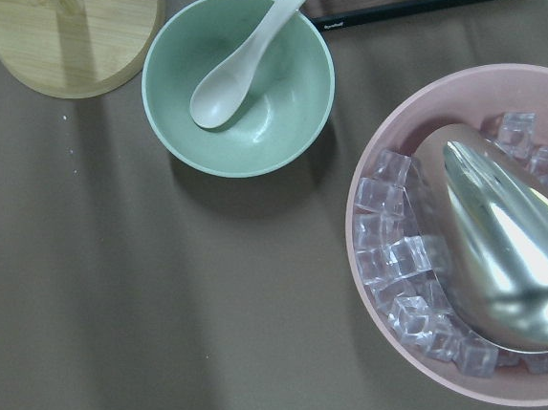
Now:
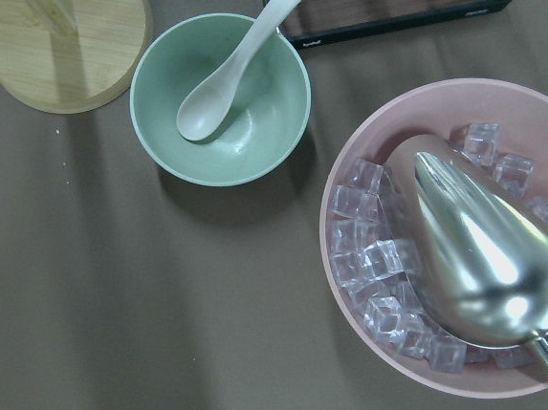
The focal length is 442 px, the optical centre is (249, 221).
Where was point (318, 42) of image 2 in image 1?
[341, 24]
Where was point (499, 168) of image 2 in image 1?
[533, 161]
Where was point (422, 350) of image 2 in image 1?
[449, 352]
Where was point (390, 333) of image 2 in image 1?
[417, 334]
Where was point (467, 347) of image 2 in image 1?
[498, 351]
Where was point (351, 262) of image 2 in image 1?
[375, 259]
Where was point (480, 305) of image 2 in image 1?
[516, 307]
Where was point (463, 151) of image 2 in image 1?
[496, 142]
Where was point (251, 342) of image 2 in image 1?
[266, 340]
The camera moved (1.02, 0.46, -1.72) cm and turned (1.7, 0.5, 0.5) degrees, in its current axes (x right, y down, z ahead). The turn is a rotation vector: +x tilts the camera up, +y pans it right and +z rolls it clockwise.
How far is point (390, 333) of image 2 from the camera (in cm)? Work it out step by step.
In image 1: (417, 334)
Lens distortion: small
Without the rotation = (417, 334) rotated by (-1.7, -0.5, -0.5) degrees = (415, 346)
Parallax in x = 415 − 390 = 25 px
Pixels from centre = 415 − 249 = 166 px
Depth = (focal length × move right − pixels from centre × move ahead) / parallax = (442 × 1.02 − 166 × (-1.72)) / 25 = (450.84 − (-285.52)) / 25 = 736.36 / 25 = 29.5 cm
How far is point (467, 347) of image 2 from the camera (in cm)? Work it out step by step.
In image 1: (498, 351)
Lens distortion: small
Without the rotation = (498, 351) rotated by (-1.7, -0.5, -0.5) degrees = (496, 363)
Parallax in x = 496 − 467 = 29 px
Pixels from centre = 496 − 249 = 247 px
Depth = (focal length × move right − pixels from centre × move ahead) / parallax = (442 × 1.02 − 247 × (-1.72)) / 29 = (450.84 − (-424.84)) / 29 = 875.68 / 29 = 30.2 cm
